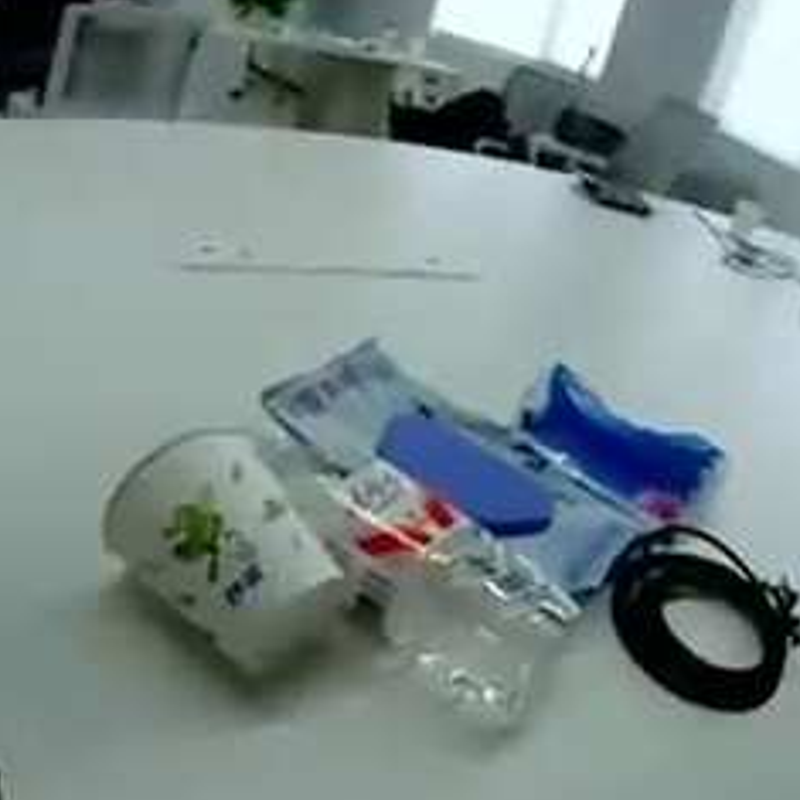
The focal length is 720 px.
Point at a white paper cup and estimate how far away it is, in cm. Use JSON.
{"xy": [199, 515], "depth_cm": 25.8}
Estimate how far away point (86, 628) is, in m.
0.271
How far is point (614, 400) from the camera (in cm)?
55.8
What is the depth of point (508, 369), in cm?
54.9
